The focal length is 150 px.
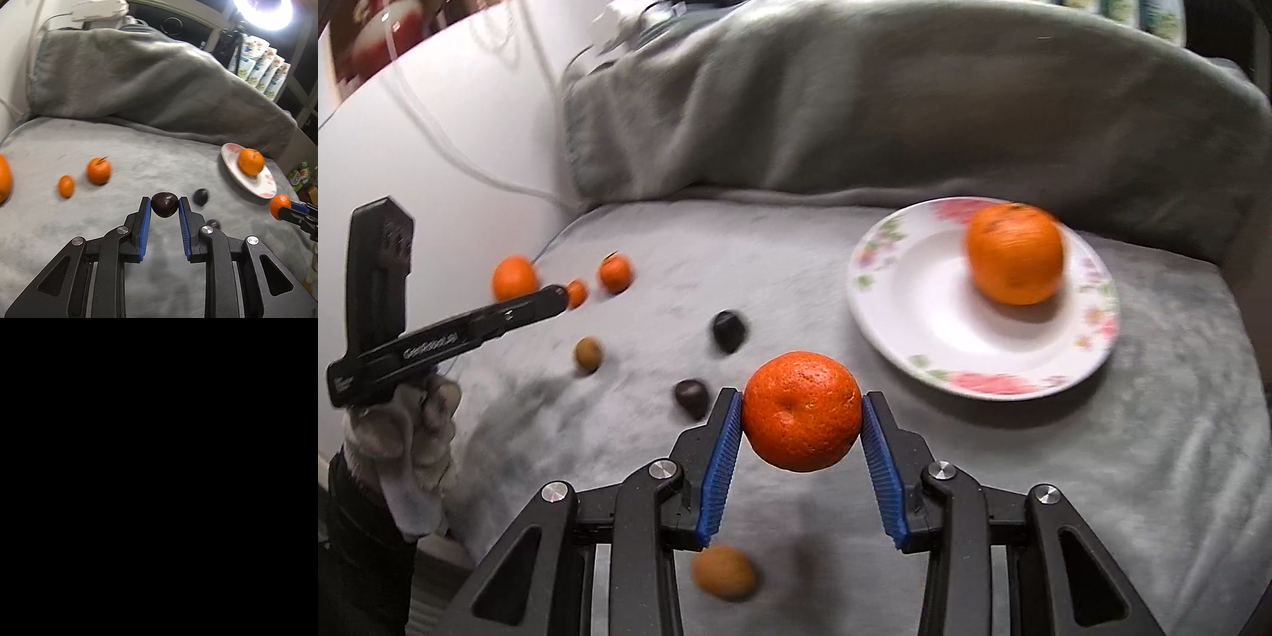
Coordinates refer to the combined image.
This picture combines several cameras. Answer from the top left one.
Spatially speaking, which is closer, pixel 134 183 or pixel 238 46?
pixel 134 183

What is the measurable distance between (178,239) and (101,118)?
0.275m

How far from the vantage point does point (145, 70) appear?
0.244 meters

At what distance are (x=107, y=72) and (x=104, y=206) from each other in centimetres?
23.0

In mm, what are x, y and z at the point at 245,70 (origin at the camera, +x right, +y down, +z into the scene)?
(310, -327, 415)

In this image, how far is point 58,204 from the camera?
0.504ft

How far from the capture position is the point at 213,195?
0.250 meters

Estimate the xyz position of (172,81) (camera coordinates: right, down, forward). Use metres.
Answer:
(0.026, -0.153, 0.267)

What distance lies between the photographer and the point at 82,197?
0.575ft

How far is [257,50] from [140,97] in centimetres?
48.3

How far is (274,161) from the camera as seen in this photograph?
50.9cm

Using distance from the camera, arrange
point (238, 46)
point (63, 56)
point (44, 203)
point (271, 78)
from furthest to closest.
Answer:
point (271, 78), point (238, 46), point (63, 56), point (44, 203)

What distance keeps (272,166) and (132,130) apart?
49.3cm

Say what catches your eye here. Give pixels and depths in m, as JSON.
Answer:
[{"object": "mandarin", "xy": [277, 205], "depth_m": 0.161}, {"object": "grey blanket", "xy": [45, 232], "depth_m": 0.121}, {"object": "dark plum", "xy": [165, 204], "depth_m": 0.114}, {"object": "flowered plate", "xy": [263, 187], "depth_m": 0.305}]

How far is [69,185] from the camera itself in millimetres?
166

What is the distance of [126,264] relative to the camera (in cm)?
13.1

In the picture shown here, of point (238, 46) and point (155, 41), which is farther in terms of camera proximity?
point (238, 46)

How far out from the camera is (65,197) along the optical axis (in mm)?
164
